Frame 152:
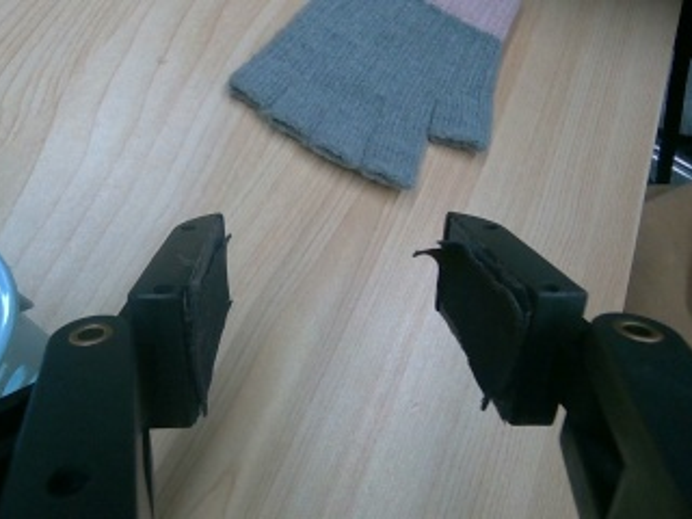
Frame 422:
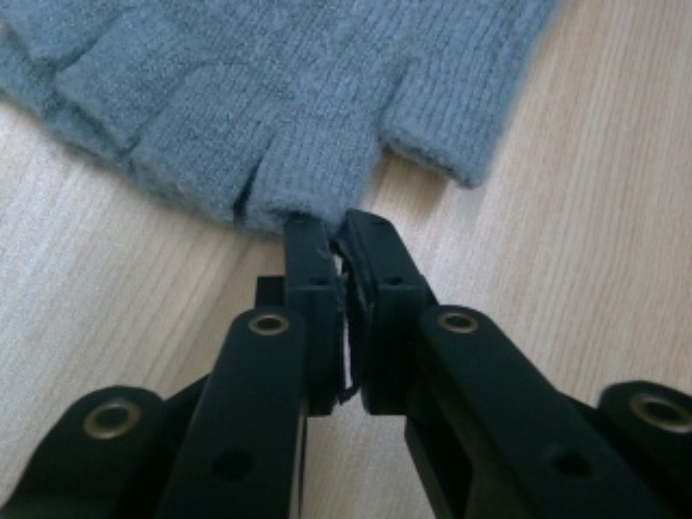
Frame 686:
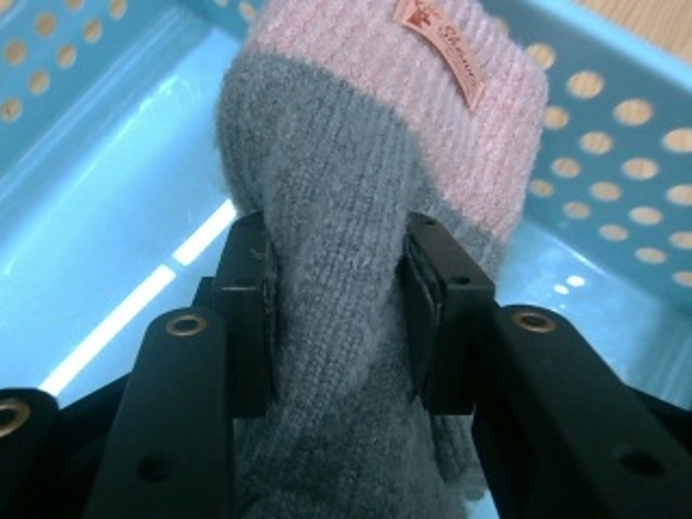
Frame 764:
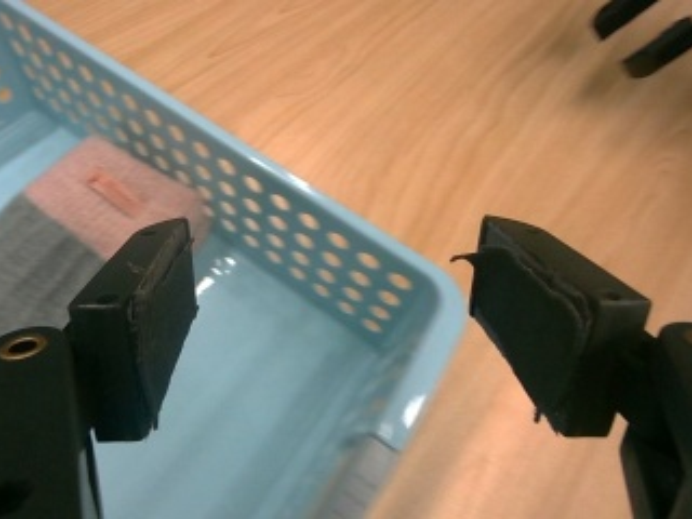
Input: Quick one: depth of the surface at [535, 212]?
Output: 31.0 cm
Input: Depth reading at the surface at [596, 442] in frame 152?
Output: 7.4 cm
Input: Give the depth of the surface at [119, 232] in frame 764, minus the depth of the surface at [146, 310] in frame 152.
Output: 14.1 cm
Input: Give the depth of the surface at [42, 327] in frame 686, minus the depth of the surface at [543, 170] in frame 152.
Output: -7.1 cm
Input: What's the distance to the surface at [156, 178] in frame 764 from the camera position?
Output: 22.8 cm
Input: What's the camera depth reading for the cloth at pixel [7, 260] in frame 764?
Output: 22.2 cm
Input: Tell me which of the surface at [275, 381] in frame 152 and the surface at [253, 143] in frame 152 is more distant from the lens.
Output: the surface at [253, 143] in frame 152
